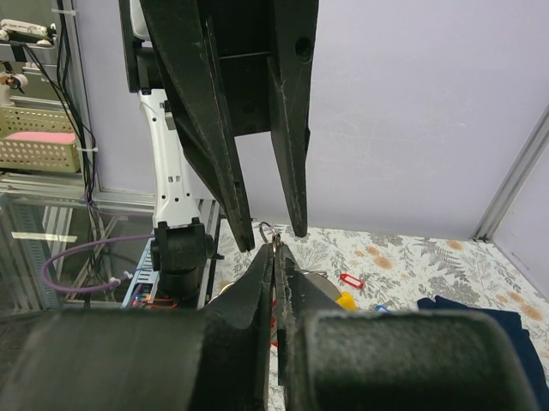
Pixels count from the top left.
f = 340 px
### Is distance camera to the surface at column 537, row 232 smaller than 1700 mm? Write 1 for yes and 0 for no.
1

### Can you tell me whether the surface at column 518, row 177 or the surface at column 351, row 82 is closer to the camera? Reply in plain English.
When the surface at column 518, row 177 and the surface at column 351, row 82 are compared by distance to the camera, the closer is the surface at column 351, row 82.

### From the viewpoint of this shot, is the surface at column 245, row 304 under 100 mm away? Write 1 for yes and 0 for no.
1

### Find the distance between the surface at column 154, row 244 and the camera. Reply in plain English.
The surface at column 154, row 244 is at a depth of 484 mm.

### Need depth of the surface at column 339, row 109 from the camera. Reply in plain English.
The camera sees the surface at column 339, row 109 at a depth of 731 mm.

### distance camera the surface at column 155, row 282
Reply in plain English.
The surface at column 155, row 282 sits 588 mm from the camera.

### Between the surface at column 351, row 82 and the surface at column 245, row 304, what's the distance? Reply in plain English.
A string stretched from the surface at column 351, row 82 to the surface at column 245, row 304 would measure 704 mm.

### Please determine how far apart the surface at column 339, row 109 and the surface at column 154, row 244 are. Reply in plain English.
The segment joining the surface at column 339, row 109 and the surface at column 154, row 244 has a length of 481 mm.

